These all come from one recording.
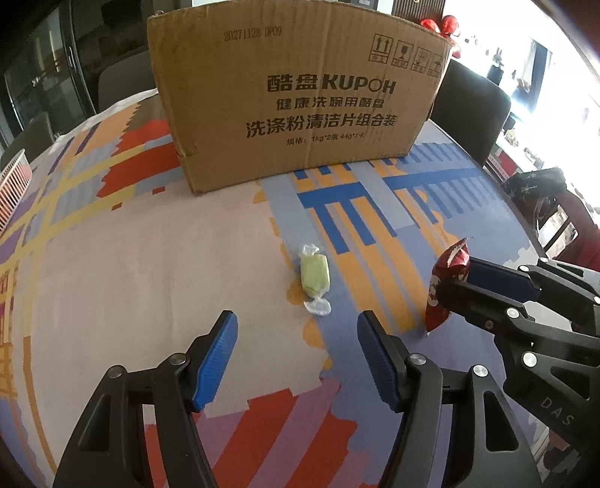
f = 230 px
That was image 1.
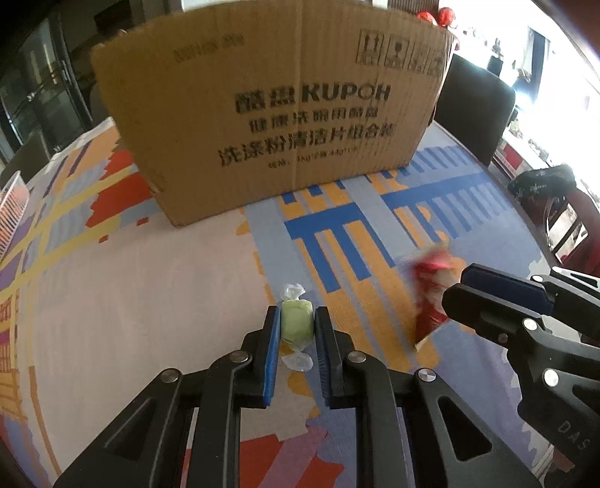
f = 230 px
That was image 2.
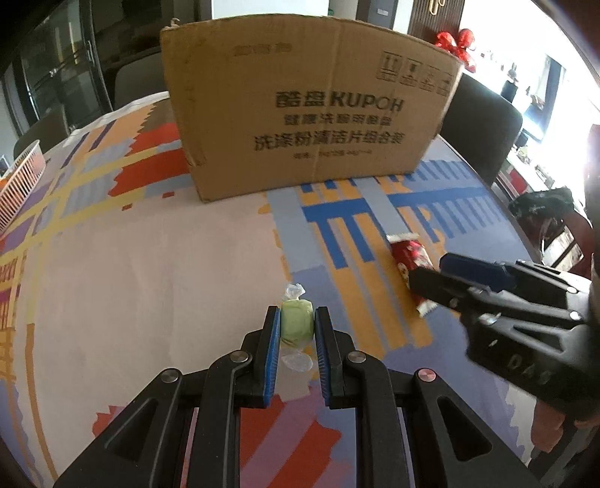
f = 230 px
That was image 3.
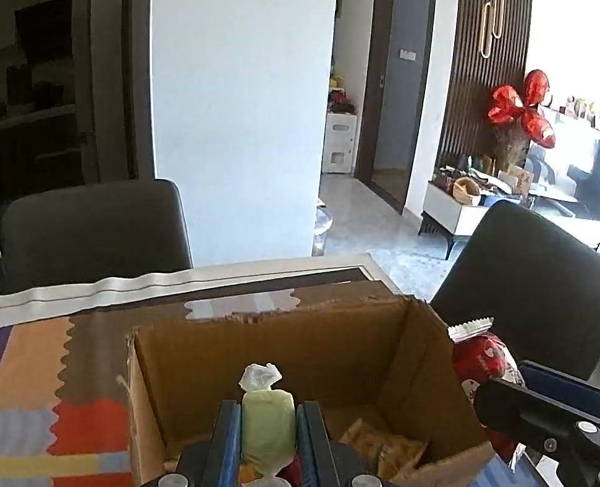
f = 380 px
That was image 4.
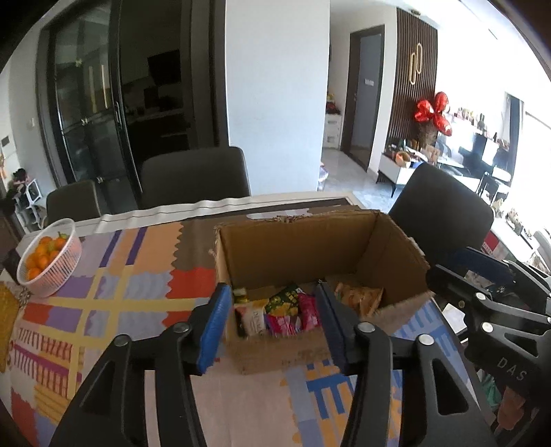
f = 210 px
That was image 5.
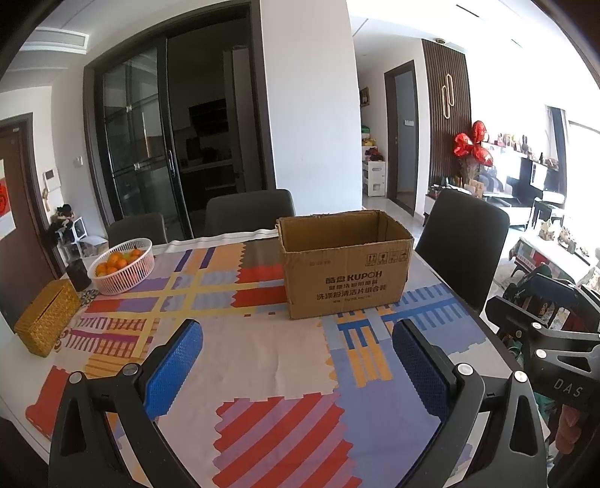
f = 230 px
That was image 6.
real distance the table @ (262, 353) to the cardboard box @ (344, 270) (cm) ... 19.7
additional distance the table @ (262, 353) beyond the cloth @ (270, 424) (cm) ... 11.3
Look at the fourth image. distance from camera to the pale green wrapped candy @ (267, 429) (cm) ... 10.8
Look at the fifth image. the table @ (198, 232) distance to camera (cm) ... 47.7
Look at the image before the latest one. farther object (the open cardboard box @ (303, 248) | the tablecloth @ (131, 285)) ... tablecloth
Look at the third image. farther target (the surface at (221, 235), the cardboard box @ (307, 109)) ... surface at (221, 235)
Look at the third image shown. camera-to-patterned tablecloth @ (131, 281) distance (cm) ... 14.8
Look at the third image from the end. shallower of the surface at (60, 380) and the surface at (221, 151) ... surface at (60, 380)
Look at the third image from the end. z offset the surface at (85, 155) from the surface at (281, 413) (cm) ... 125.9
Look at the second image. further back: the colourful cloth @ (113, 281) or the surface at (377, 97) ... colourful cloth @ (113, 281)
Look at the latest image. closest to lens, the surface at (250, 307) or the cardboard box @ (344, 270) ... cardboard box @ (344, 270)
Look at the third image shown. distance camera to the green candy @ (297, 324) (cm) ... 11.7
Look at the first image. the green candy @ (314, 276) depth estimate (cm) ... 14.0
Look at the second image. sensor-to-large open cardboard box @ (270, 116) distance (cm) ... 11.6
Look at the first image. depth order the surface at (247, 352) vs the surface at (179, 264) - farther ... surface at (179, 264)
